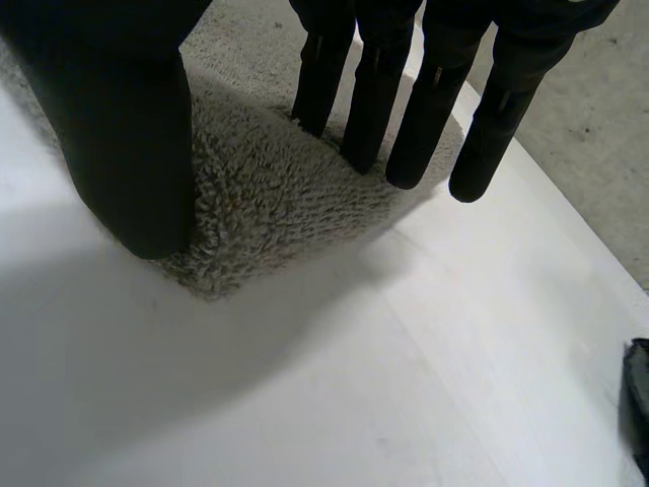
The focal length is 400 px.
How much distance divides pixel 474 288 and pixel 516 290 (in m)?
0.058

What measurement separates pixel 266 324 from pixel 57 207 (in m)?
0.074

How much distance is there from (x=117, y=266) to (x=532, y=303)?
0.896ft

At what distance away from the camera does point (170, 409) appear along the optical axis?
0.105 metres

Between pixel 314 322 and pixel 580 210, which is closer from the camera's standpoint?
pixel 314 322

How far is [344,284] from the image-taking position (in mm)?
175

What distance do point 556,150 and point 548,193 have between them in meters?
0.107

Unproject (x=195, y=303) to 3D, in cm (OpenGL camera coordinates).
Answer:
(-4.0, -2.0, -12.7)

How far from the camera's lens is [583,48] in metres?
0.557

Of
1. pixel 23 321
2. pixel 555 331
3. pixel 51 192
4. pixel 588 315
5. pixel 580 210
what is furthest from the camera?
pixel 580 210

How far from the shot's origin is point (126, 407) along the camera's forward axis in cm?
9.9

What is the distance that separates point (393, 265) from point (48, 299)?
0.492ft

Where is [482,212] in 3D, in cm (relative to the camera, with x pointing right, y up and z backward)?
(13.2, 2.3, -32.8)

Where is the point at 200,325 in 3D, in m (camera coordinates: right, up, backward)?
(-0.037, -0.026, -0.123)

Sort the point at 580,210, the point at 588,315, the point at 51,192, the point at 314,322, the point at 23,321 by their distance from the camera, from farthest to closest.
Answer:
the point at 580,210
the point at 588,315
the point at 314,322
the point at 51,192
the point at 23,321

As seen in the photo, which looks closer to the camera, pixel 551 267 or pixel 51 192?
pixel 51 192

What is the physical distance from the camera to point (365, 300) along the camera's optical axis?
0.581 feet

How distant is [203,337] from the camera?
0.399 feet

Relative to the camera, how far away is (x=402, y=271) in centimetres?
20.8

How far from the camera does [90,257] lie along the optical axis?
0.379 ft

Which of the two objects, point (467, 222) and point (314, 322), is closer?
point (314, 322)

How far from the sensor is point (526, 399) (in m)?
0.210

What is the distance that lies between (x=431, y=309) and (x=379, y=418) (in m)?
0.075
